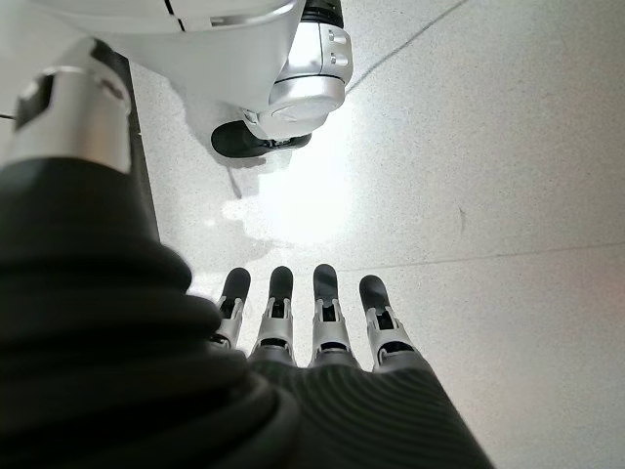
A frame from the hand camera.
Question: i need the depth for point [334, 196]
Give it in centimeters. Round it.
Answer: roughly 62 centimeters

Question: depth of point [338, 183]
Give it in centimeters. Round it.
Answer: roughly 62 centimeters

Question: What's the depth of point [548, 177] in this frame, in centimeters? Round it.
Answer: roughly 66 centimeters

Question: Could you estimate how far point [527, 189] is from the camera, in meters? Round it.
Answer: roughly 0.66 meters

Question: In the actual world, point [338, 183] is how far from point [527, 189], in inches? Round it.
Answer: roughly 16 inches

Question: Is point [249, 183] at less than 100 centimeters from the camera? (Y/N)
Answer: Y

